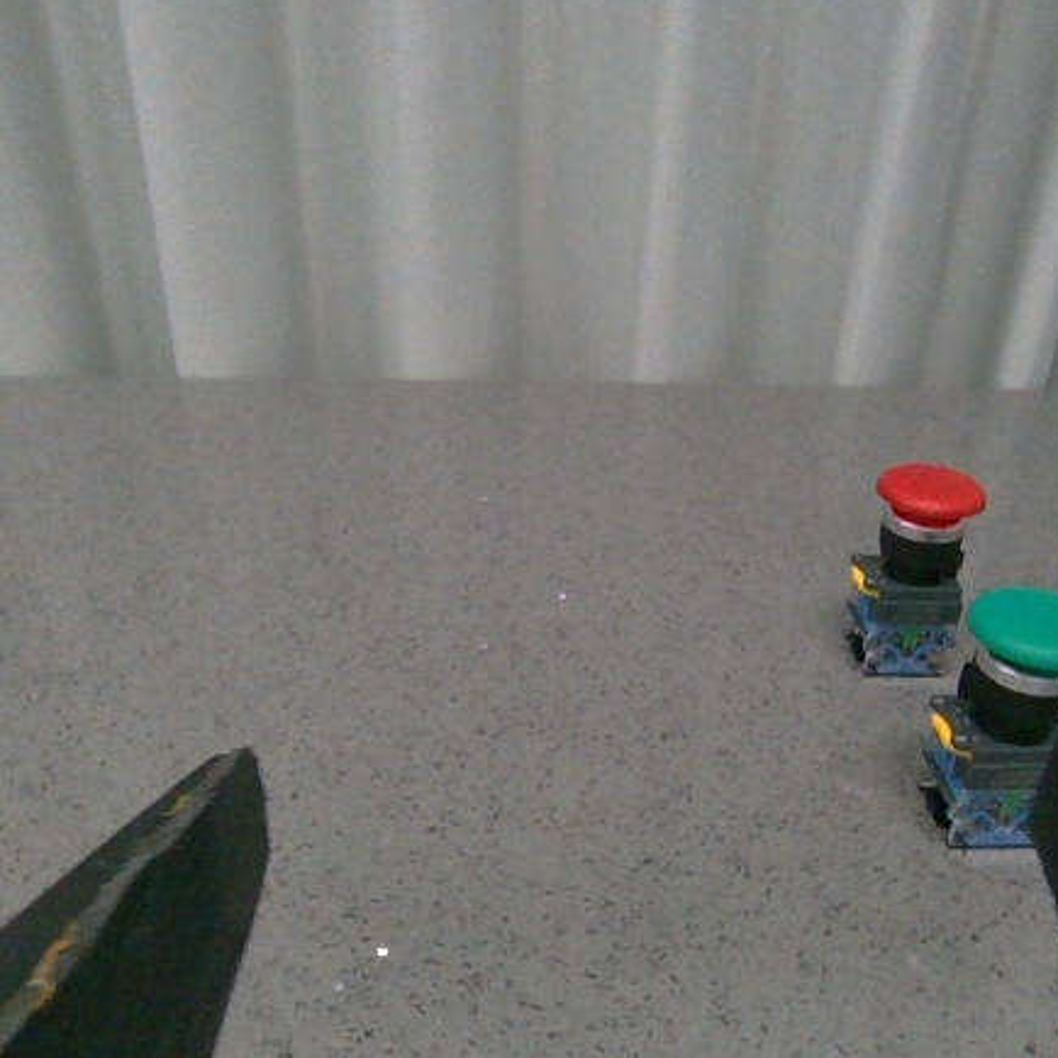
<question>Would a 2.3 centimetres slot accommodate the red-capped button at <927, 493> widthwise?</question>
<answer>no</answer>
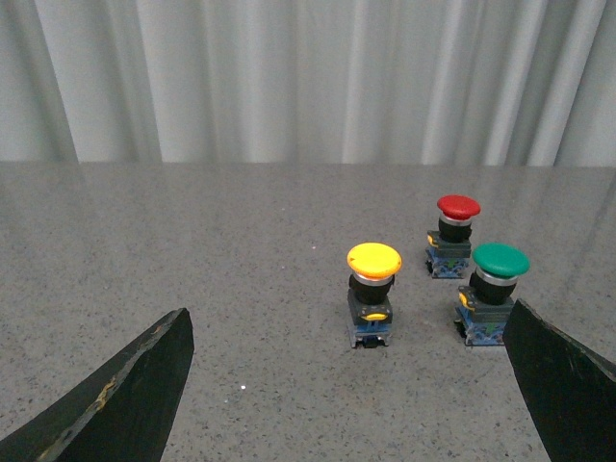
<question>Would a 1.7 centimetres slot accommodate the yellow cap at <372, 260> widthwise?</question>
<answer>no</answer>
